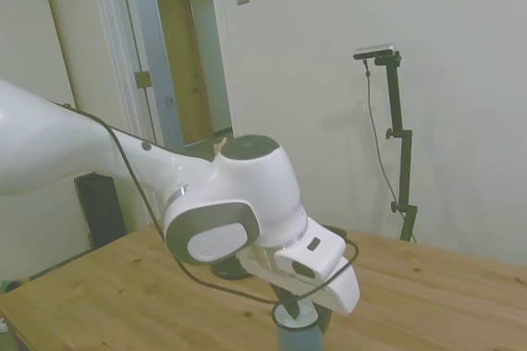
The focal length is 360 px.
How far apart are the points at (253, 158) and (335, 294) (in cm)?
20.7
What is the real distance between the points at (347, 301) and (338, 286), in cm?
2.8
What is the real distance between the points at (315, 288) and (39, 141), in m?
0.376
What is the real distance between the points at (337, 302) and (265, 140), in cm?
23.5
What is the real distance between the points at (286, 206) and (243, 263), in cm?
19.7
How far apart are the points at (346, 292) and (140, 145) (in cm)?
33.0
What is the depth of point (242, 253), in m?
0.576
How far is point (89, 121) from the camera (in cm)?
42.9
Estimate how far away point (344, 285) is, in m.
0.464
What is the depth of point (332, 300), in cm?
48.6
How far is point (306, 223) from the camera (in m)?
0.484
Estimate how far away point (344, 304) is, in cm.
46.8
